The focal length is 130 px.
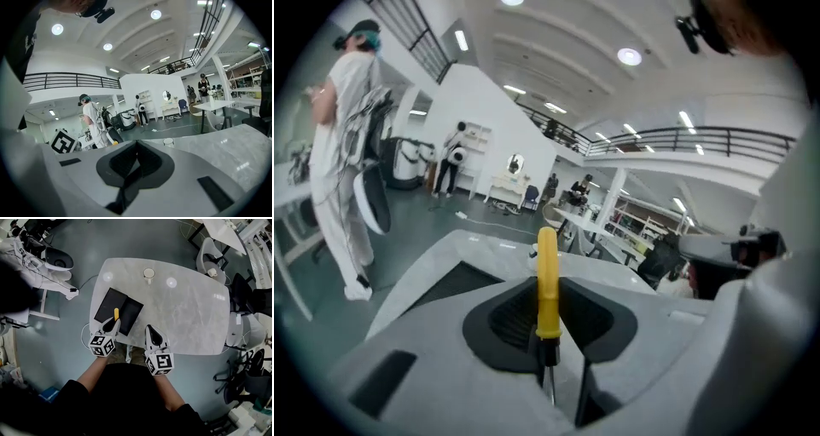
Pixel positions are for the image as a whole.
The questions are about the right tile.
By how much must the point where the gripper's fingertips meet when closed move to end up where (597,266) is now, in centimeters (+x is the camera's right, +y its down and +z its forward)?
(28.8, 26.1, 59.0)

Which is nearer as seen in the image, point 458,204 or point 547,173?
point 458,204

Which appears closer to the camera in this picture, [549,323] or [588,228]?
[549,323]

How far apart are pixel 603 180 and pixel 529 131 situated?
13.670ft

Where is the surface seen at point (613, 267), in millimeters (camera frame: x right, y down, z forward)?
(437, 357, 756)

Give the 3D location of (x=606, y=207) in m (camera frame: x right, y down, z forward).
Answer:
(1.820, -0.205, 3.720)

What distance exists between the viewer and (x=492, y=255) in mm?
474

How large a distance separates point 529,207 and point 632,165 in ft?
10.77

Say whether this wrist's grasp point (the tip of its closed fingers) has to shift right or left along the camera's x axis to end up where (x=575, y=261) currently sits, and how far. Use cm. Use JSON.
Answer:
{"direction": "right", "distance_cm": 14.5}

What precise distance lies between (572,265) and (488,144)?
3.59m

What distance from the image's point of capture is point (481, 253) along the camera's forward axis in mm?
457

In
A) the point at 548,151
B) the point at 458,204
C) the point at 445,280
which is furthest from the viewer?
the point at 548,151

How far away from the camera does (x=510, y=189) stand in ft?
11.22

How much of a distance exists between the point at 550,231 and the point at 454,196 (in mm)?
3533

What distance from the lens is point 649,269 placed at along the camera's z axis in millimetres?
1366

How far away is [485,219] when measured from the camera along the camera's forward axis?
7.866 feet

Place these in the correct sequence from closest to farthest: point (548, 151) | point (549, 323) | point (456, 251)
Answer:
1. point (549, 323)
2. point (456, 251)
3. point (548, 151)

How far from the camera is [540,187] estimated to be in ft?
12.99

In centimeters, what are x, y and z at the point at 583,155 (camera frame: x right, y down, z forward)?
(171.0, -276.5, 560.6)

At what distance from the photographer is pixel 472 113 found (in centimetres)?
251.9

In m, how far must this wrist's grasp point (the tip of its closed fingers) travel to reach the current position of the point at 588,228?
1.48

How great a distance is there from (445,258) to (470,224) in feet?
6.25

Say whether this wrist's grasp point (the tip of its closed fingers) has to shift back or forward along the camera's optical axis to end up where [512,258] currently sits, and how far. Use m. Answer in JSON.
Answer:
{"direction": "forward", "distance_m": 0.401}

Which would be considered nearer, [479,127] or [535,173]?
[479,127]

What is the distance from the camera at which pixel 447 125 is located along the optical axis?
2396 mm

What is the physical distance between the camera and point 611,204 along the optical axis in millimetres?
3644

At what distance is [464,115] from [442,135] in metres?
0.76
